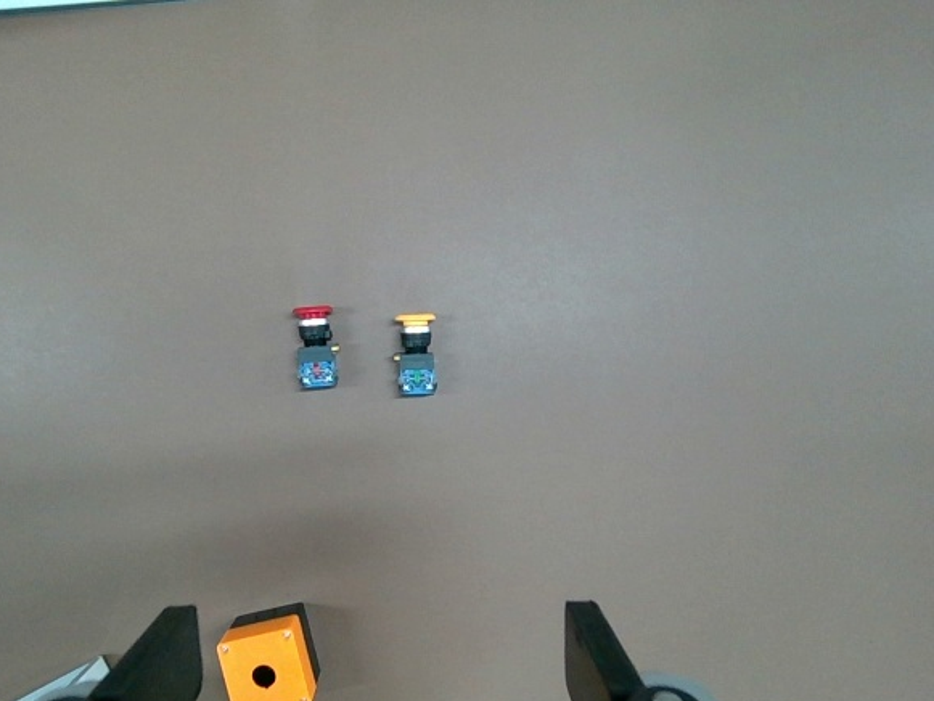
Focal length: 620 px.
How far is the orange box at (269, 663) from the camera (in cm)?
55.3
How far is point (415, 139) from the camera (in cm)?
60.2
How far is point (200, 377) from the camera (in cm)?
61.4
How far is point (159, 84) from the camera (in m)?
0.597
